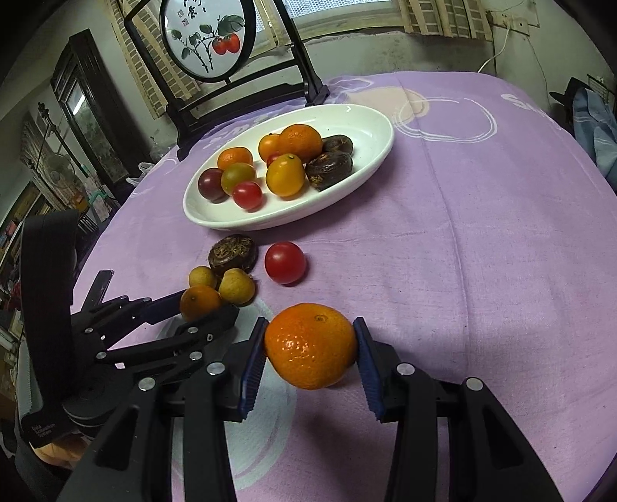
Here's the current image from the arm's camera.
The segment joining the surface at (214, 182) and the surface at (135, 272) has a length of 16.4 cm.
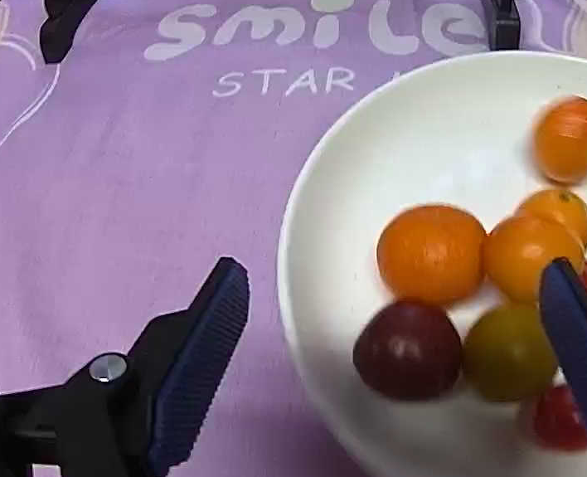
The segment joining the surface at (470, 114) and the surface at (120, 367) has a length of 22.7 cm.
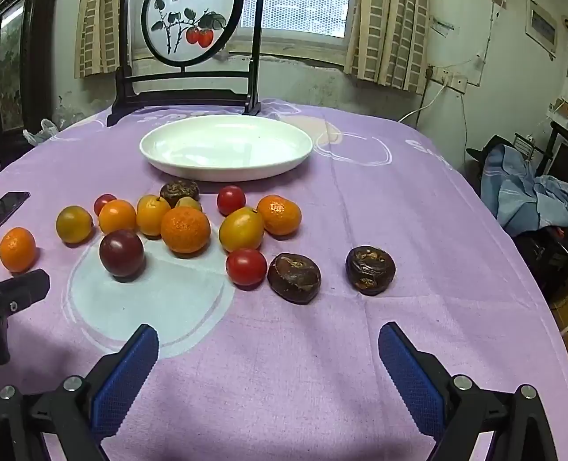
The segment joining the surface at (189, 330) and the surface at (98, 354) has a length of 6.9 cm.
